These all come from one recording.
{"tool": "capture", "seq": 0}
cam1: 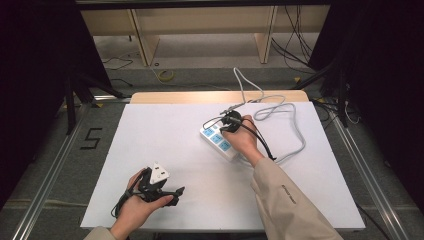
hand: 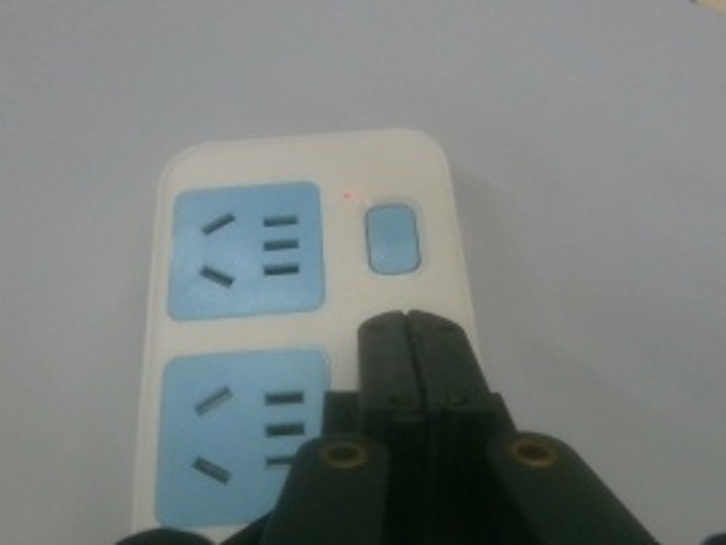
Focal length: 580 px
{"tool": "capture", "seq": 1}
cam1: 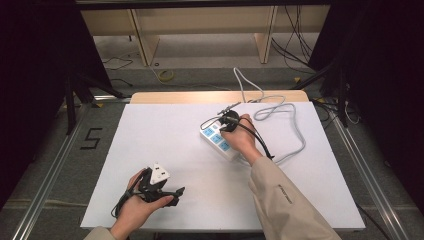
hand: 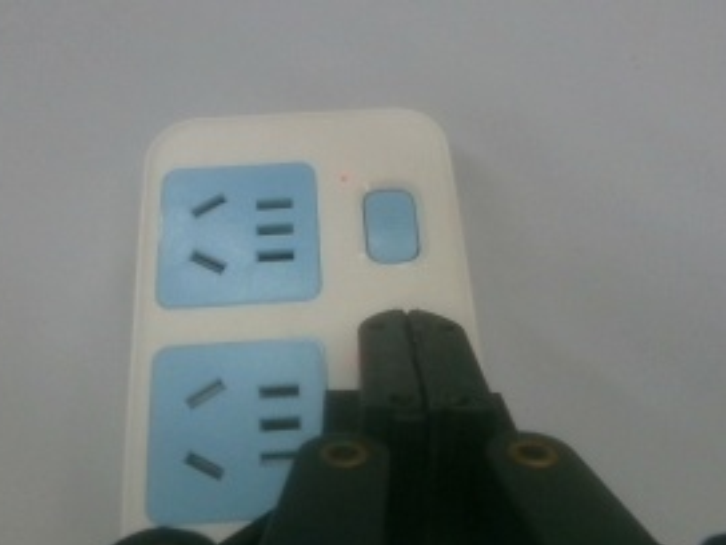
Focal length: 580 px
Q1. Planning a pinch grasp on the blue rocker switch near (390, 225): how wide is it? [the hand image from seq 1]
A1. 1.2 cm.

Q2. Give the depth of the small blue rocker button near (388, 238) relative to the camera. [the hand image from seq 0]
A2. 13.2 cm.

